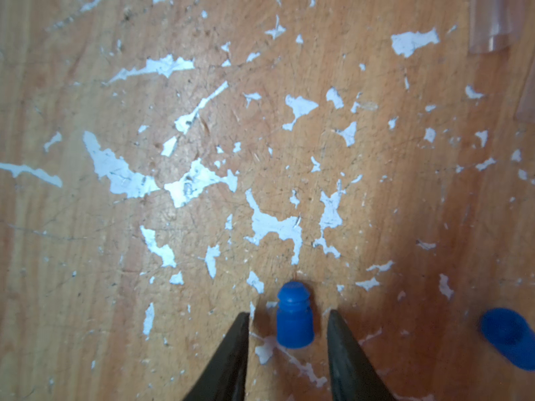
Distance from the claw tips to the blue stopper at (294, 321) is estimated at 5 millimetres.
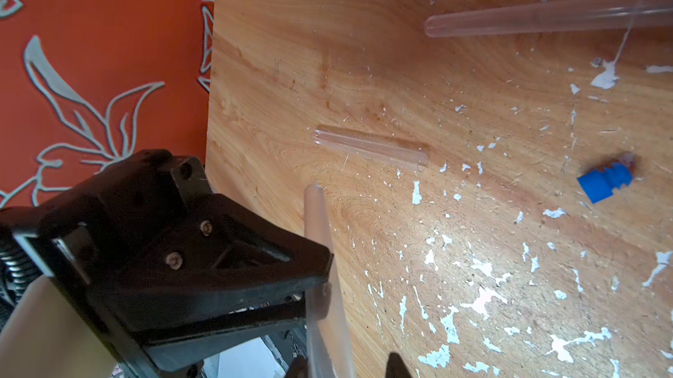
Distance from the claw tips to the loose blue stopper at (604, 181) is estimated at 164 millimetres.
